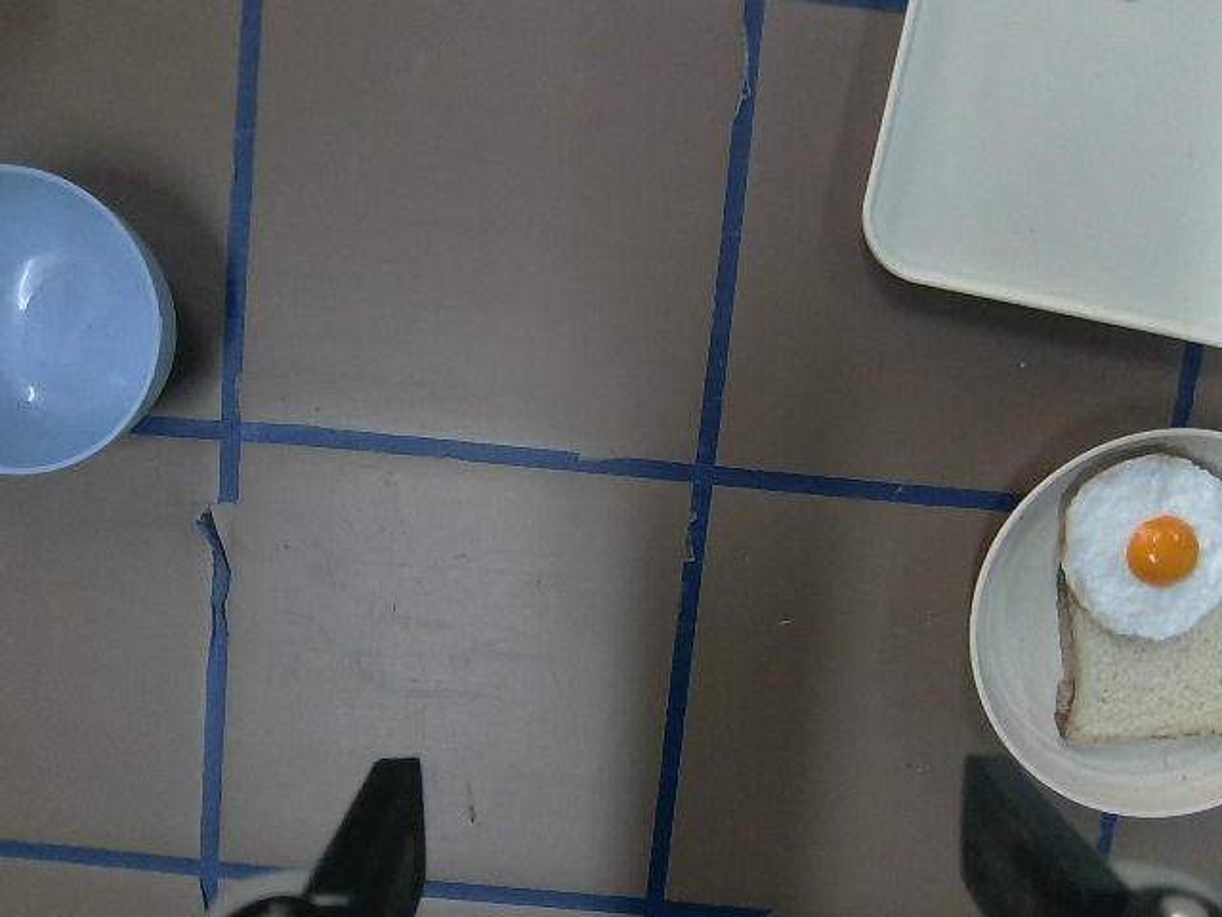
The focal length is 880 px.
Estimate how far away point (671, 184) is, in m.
0.435
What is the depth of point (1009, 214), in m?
0.438
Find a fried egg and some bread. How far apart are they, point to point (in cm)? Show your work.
Fried egg: at (1142, 524), depth: about 42.9 cm
Bread: at (1127, 686), depth: about 44.9 cm
Gap across the image: about 8.4 cm
Depth gap = 44.9 - 42.9 = 2.0 cm
Total distance = sqrt(gap across the image^2 + depth gap^2) = sqrt(8.4^2 + 2.0^2) = 8.6 cm
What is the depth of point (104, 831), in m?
0.469
